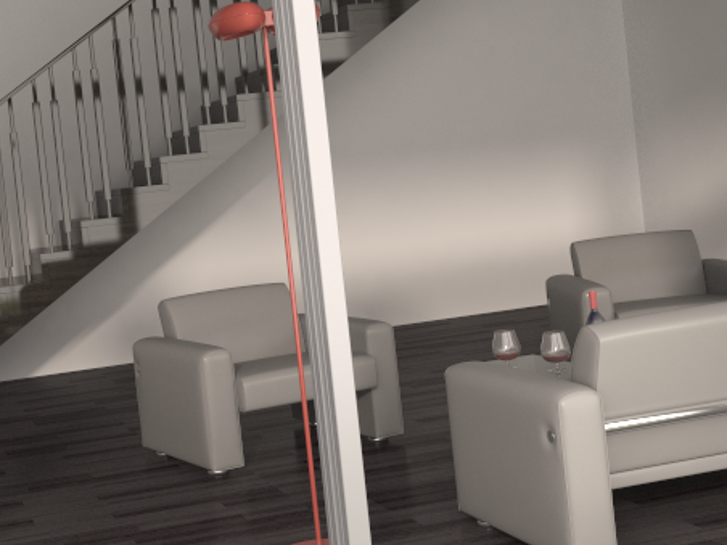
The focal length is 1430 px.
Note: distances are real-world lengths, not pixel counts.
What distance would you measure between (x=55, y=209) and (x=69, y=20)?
1.33 m

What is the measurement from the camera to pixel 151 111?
32.8 ft

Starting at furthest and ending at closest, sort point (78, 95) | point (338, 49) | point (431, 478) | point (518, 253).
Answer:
point (518, 253) → point (338, 49) → point (78, 95) → point (431, 478)

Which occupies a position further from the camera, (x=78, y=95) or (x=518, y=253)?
(x=518, y=253)

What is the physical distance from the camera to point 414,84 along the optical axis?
35.0 feet

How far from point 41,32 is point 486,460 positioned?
614cm

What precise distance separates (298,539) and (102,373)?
16.3 ft

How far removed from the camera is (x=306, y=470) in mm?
5974

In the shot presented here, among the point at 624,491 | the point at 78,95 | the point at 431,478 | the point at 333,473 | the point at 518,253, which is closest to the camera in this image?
the point at 333,473

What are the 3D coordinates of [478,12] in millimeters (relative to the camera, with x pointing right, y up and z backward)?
(872, 1982, -10841)

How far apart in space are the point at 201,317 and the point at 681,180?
17.5ft

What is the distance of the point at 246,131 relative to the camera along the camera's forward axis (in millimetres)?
9235

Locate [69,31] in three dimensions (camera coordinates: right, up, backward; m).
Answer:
(-2.05, 1.69, -9.79)

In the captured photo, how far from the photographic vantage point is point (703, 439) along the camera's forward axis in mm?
4457

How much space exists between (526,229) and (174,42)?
3.36 meters

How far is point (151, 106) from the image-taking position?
32.8 feet

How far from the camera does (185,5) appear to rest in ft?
33.0

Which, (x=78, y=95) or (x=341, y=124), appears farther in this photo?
(x=341, y=124)

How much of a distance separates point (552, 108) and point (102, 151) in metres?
3.82

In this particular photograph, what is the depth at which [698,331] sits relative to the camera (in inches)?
170

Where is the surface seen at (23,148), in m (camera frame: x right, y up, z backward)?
(-2.36, 0.86, -9.71)

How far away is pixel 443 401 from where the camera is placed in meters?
7.31

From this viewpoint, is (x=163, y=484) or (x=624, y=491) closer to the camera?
(x=624, y=491)
